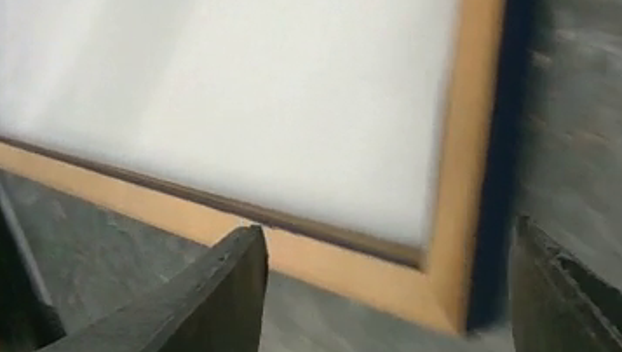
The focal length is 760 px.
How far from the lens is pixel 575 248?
19.9 centimetres

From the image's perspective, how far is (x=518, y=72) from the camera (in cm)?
21.3

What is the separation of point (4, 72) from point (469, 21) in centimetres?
38.7

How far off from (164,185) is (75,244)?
0.11 m

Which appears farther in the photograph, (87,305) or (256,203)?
(87,305)

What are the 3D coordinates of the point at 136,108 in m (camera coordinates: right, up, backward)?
(-0.084, 0.033, -0.380)

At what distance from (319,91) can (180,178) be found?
99 millimetres

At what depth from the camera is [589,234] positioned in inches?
7.72

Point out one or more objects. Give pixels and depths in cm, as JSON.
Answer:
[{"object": "wooden rail", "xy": [478, 49], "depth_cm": 20.0}]

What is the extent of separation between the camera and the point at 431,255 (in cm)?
21.2

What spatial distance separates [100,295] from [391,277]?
8.93 inches

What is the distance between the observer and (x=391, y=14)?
25.1 cm

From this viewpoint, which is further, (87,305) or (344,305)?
(87,305)

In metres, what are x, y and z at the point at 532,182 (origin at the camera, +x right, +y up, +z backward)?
(0.064, -0.002, -0.210)

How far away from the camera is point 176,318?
9.8 centimetres

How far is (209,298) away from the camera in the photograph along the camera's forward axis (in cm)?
10.7

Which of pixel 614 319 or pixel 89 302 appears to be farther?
pixel 89 302

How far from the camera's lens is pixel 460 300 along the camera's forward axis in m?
0.20
